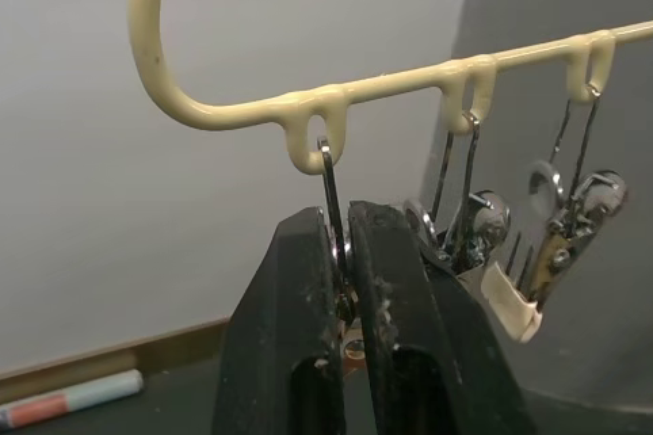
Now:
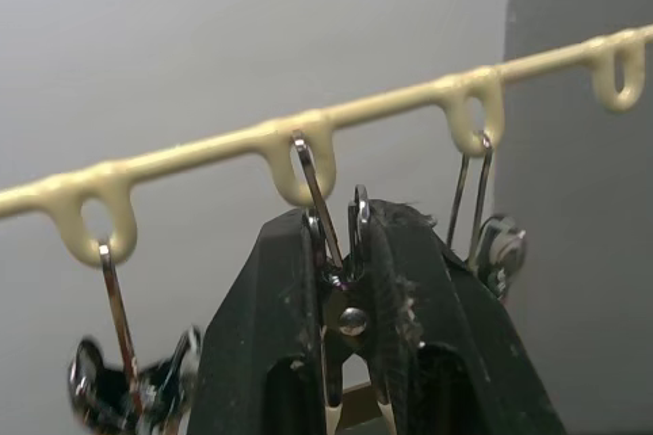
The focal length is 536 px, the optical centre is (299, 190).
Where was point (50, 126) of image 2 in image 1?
out of view
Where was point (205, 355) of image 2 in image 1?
on the gripper
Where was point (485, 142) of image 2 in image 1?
moved
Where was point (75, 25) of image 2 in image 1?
out of view
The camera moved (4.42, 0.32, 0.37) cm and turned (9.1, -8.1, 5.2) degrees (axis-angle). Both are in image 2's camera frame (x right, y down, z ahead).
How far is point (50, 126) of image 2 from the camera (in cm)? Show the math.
Same point in image 1: out of view, so can't triangulate
Estimated depth ≈ 71.7 cm
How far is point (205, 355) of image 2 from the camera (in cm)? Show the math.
Same point in image 1: it moves with the camera, so can't triangulate
Estimated depth ≈ 6.7 cm
